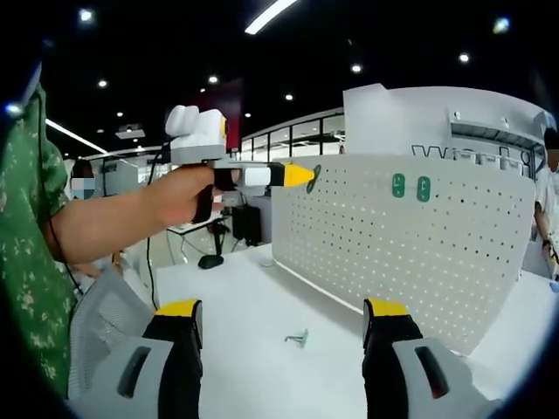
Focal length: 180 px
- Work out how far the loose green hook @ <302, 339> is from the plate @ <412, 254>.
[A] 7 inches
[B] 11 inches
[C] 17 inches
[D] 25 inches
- [B]
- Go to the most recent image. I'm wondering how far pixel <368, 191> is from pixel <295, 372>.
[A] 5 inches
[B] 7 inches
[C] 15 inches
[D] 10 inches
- [C]
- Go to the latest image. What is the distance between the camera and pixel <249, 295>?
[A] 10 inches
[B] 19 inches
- [B]
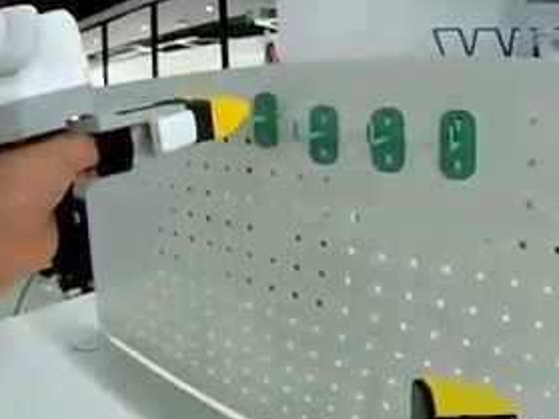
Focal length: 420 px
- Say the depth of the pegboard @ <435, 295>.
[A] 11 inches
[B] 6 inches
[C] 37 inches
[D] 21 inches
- [A]
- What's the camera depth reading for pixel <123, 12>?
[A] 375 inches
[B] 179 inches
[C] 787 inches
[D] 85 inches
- [B]
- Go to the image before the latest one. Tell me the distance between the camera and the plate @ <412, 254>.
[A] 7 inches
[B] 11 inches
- [B]
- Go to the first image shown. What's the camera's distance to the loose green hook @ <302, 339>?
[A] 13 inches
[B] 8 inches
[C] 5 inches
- [A]
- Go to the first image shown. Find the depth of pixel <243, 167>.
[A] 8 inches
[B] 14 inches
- [A]
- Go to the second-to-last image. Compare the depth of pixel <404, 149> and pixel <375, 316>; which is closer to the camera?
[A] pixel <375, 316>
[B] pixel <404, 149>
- [A]
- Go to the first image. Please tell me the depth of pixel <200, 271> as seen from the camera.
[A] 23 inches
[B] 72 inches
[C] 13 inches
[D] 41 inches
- [A]
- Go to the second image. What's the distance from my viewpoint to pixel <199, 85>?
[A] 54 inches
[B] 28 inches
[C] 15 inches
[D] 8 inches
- [C]
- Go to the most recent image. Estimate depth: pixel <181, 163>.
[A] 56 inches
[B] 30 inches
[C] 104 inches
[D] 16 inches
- [D]
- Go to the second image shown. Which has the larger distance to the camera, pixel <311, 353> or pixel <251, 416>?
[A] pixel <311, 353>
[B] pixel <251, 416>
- [B]
